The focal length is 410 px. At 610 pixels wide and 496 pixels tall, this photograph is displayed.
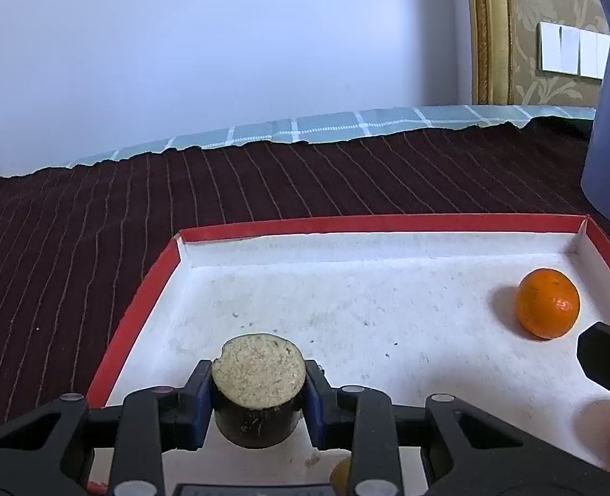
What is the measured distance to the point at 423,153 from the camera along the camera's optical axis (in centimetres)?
42.9

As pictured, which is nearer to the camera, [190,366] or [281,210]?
[190,366]

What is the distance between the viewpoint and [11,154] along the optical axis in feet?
2.810

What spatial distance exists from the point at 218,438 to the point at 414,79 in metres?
0.745

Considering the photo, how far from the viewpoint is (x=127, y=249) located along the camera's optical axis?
33.5cm

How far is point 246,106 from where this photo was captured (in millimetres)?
797

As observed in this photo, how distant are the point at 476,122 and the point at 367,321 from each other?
1.303 feet

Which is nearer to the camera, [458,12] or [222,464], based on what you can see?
[222,464]

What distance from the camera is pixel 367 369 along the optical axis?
21.7cm

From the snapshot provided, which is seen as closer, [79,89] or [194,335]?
[194,335]

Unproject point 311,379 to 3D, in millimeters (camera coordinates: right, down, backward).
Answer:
(3, 40, -123)

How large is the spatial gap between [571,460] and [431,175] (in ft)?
1.170

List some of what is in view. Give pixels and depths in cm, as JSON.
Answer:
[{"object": "orange", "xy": [548, 303], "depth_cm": 20.2}, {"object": "tray", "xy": [371, 290], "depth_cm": 26.5}]

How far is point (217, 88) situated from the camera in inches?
30.48

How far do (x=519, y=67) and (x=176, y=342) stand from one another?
69.7 centimetres

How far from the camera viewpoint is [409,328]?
0.775ft

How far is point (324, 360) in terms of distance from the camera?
22.5 centimetres

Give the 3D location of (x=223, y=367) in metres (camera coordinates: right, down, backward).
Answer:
(-0.026, 0.038, -0.126)
